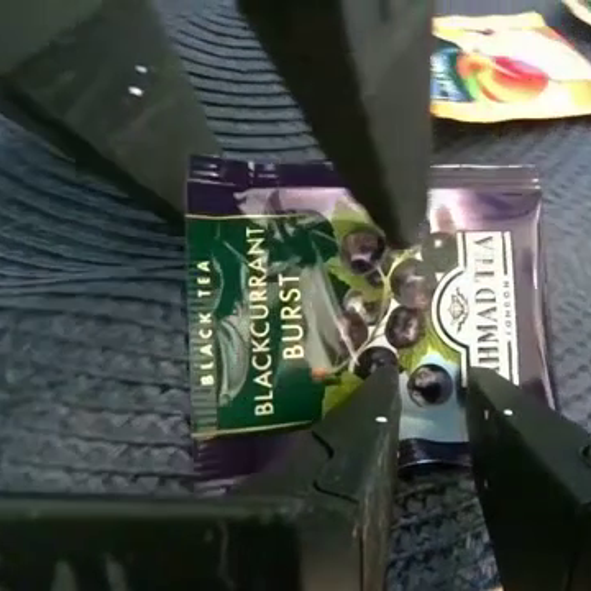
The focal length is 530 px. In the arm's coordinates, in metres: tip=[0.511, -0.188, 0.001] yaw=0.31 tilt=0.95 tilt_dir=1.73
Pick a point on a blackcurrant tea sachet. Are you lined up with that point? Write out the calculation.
Blackcurrant tea sachet: pixel (332, 312)
Where the gripper would land, going straight down: (418, 393)
Error right in the image ~ -0.020 m
Error up in the image ~ 0.010 m
Image right, in the arm's axes = (cos(yaw), sin(yaw)) = (cos(0.31), sin(0.31)) = (0.952, 0.305)
Image up, in the arm's axes = (-sin(yaw), cos(yaw)) = (-0.305, 0.952)
Move = error right * image right + error up * image up = -0.020 * (0.952, 0.305) + 0.010 * (-0.305, 0.952) = (-0.022, 0.003) m
Goal = tip + move = (0.511, -0.188) + (-0.022, 0.003) = (0.489, -0.185) m
Distance to move = sqrt((-0.022)**2 + 0.003**2) = 0.022 m
Lined up (within 0.02 m)? 0.022 >= 0.02, so no
